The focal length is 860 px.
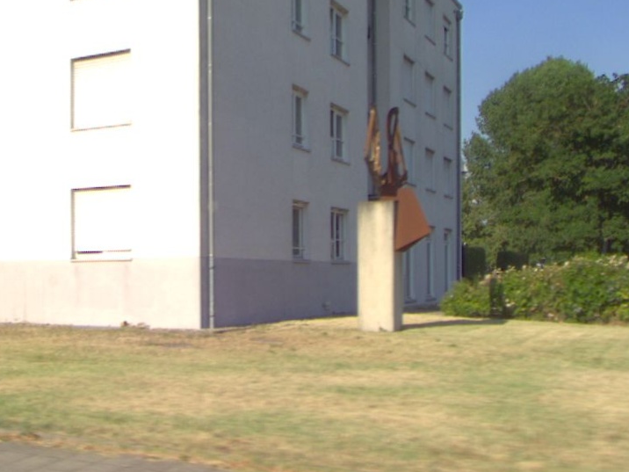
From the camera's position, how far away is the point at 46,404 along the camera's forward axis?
818cm

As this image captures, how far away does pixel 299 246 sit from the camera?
22.3 meters

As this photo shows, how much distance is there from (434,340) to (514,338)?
242 cm

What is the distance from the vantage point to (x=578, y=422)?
26.1ft

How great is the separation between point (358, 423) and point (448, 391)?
2291mm

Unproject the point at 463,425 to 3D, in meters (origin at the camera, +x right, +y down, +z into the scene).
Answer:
(1.24, 1.56, 7.71)

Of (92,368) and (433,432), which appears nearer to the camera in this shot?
(433,432)

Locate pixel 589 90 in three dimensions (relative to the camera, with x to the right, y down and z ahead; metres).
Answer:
(19.87, -10.33, 70.24)

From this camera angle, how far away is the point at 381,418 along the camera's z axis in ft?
26.0

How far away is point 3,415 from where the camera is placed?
7585mm

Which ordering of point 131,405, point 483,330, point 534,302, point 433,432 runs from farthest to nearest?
1. point 534,302
2. point 483,330
3. point 131,405
4. point 433,432

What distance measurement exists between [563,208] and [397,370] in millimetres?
63056

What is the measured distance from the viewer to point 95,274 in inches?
696

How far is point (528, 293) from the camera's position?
77.7 feet

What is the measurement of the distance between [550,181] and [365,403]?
71008 mm

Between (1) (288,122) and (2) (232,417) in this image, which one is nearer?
(2) (232,417)

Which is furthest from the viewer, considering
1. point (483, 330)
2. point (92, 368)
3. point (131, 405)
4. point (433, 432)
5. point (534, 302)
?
point (534, 302)

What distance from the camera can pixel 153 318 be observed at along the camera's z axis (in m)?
17.1

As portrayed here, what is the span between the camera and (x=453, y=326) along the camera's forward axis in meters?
20.7

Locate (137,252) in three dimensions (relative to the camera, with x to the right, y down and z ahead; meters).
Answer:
(-3.60, 0.31, 17.30)

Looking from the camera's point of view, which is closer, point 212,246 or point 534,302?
point 212,246

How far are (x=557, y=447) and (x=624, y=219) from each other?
6833 cm

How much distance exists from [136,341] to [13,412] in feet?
23.6
